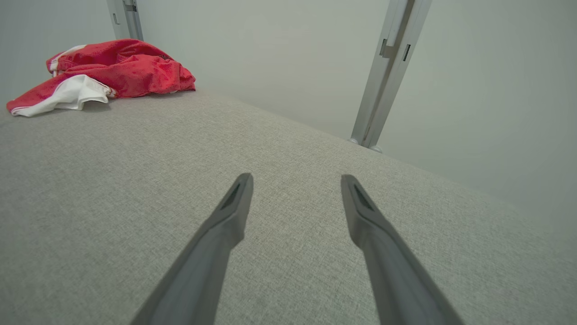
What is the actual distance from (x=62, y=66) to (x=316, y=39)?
1.807 feet

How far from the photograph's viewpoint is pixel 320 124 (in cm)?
68.8

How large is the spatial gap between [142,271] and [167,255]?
0.018m

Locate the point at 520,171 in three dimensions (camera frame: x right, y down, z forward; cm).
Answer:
(52.4, 2.2, 48.1)

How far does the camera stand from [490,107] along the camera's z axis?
0.464 meters

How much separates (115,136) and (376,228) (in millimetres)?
333

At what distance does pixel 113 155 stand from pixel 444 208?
0.379m

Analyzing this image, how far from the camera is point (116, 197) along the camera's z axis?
0.662 feet

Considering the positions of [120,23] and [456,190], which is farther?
[120,23]

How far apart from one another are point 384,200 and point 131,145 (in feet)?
0.996

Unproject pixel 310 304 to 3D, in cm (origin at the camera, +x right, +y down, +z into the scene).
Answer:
(1.5, 9.4, 14.5)

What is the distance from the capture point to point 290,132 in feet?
1.151

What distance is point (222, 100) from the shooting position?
1.461ft

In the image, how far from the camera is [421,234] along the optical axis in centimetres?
20.4

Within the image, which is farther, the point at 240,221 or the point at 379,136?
the point at 379,136

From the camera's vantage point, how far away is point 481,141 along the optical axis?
1.634 ft

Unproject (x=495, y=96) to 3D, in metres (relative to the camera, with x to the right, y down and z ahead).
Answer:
(0.434, -0.136, 0.451)

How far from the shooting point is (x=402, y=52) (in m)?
0.506

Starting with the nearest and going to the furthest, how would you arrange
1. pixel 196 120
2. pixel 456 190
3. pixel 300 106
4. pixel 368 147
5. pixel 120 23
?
pixel 456 190 < pixel 196 120 < pixel 368 147 < pixel 300 106 < pixel 120 23

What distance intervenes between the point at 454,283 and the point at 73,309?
26.6 centimetres

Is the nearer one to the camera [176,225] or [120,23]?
[176,225]

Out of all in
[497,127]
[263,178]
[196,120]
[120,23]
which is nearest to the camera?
[263,178]

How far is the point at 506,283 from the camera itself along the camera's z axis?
0.172m
